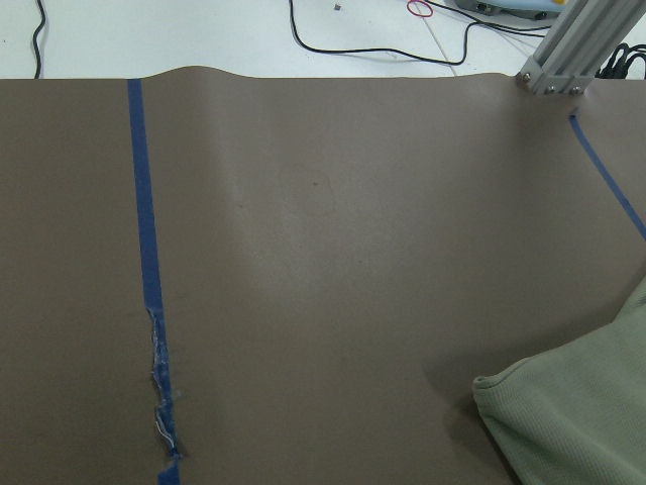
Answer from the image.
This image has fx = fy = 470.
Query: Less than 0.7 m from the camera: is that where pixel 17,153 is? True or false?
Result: True.
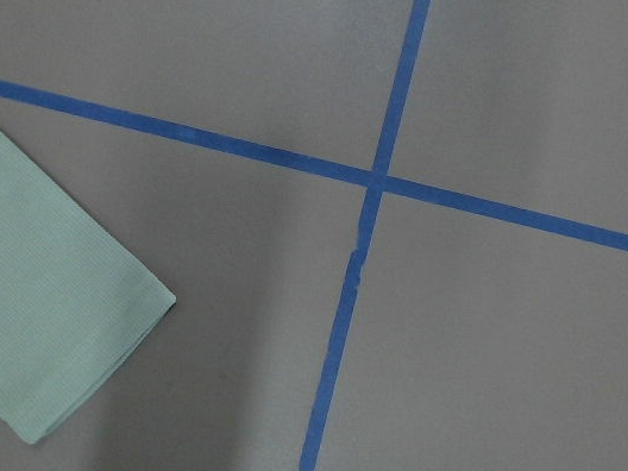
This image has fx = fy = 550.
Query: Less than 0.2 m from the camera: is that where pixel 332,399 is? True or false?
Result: False.
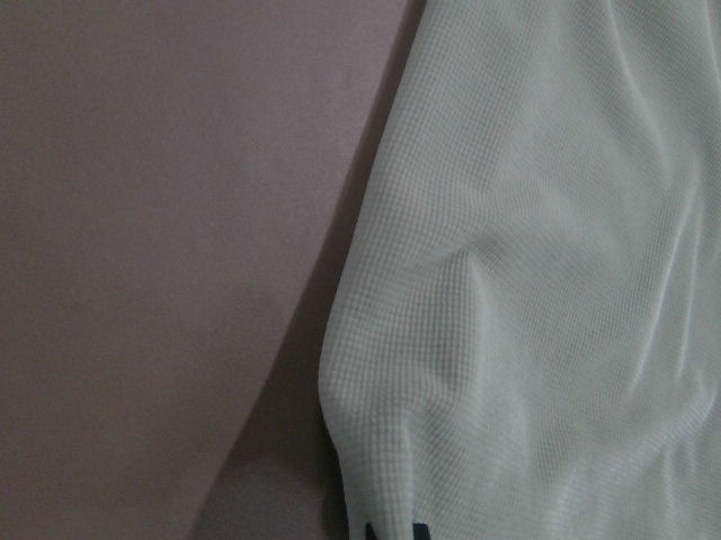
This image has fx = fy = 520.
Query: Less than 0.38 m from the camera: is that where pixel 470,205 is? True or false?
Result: True.
